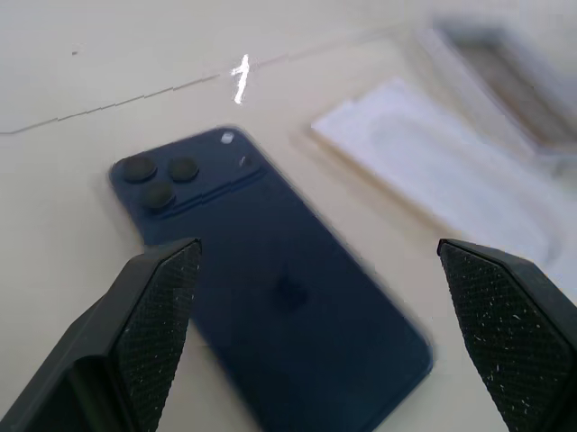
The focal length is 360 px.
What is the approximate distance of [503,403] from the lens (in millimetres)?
73

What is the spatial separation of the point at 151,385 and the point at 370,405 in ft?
0.287

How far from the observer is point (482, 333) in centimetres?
8.1

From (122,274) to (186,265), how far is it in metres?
0.021

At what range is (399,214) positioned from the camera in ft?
0.654

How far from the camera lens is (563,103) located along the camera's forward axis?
0.991ft

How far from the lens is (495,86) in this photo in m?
0.299

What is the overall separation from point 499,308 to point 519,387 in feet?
0.050

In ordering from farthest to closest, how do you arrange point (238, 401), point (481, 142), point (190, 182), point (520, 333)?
point (481, 142)
point (190, 182)
point (238, 401)
point (520, 333)

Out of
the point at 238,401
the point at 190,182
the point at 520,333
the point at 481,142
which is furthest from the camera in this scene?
the point at 481,142

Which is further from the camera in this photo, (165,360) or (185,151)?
(185,151)

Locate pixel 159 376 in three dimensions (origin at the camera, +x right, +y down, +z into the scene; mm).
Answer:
(-26, 32, 71)

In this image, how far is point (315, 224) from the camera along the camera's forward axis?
17.0 centimetres

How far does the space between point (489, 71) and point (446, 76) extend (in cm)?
5.0

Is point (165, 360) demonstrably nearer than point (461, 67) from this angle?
Yes

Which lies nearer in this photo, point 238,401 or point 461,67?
point 238,401

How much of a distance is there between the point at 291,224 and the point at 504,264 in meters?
0.103

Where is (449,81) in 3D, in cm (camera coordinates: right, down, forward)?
(13.2, -11.4, 29.4)

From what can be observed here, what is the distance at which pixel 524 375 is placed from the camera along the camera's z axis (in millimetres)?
67

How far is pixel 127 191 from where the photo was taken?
0.530 feet

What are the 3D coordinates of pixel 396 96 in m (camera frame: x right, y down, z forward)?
(0.080, -0.092, 0.269)

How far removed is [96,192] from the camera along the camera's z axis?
0.177 meters

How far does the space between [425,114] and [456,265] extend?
198 mm
